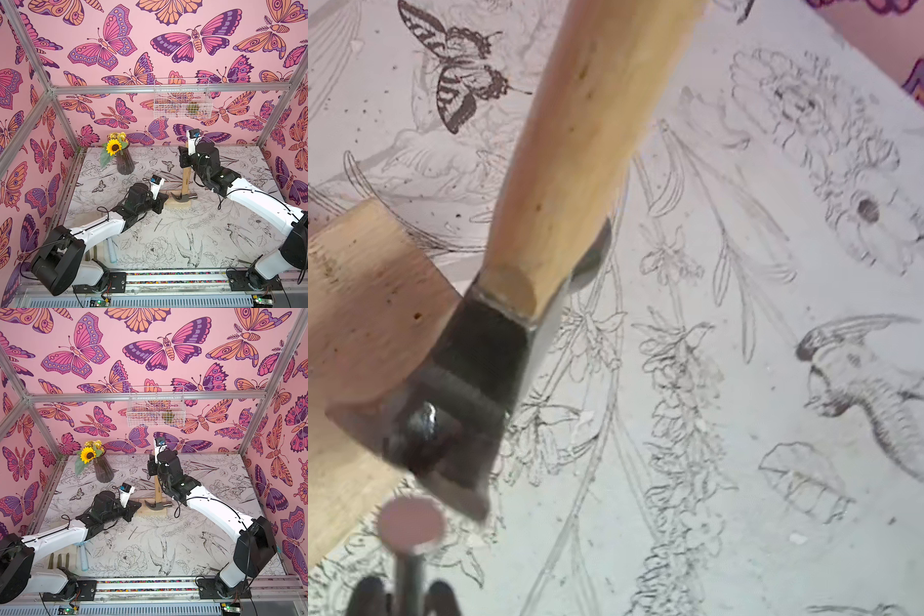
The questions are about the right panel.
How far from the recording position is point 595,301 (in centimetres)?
33.9

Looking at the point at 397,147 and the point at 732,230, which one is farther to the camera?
the point at 732,230

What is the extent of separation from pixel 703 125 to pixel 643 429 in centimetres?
21.3

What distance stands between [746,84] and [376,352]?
1.216 ft

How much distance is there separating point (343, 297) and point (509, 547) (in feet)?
0.35

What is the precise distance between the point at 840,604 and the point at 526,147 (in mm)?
268

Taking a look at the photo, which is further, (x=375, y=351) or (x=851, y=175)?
(x=851, y=175)

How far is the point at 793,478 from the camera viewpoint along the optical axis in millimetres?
358

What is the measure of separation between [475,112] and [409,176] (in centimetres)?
6.3

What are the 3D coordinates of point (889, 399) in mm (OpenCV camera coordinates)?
(132, 41, 425)

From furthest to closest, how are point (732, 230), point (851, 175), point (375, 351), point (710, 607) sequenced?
point (851, 175), point (732, 230), point (710, 607), point (375, 351)

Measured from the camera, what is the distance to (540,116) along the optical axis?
0.419 feet

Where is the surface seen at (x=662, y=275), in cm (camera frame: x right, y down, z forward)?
(1.9, -1.7, 37.4)

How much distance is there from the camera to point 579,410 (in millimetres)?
305

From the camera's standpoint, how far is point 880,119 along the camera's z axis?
23.04 inches

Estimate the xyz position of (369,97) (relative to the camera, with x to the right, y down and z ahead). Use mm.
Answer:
(-121, -97, 317)

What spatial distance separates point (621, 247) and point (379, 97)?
0.465ft

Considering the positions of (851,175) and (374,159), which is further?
(851,175)

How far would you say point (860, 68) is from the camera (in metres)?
0.61

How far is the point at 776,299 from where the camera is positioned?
1.355ft

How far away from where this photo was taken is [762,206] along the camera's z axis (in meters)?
0.45

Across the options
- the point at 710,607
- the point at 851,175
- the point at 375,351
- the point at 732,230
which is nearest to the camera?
the point at 375,351

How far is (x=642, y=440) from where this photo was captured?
0.32 metres
